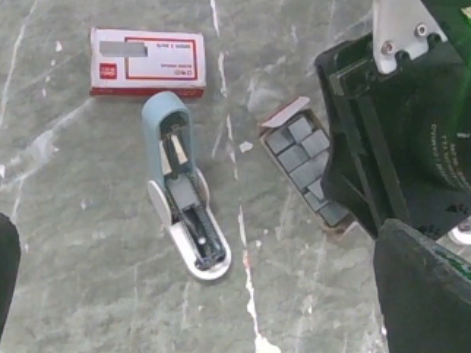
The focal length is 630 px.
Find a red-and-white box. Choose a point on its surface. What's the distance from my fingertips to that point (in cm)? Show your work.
Where the fingertips would meet: pixel (193, 229), depth: about 14.9 cm
Red-and-white box: pixel (145, 62), depth: about 37.6 cm
Ahead = object depth - fingertip depth = 37.6 - 14.9 = 22.7 cm
Right of the fingertips: about -3.8 cm
Down from the fingertips: about -7.2 cm
Total distance = sqrt(ahead^2 + right^2 + down^2) = sqrt(22.7^2 + (-3.8)^2 + (-7.2)^2) = 24.1 cm
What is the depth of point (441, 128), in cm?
25.7
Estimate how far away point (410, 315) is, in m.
0.121
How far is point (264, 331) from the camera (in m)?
0.368
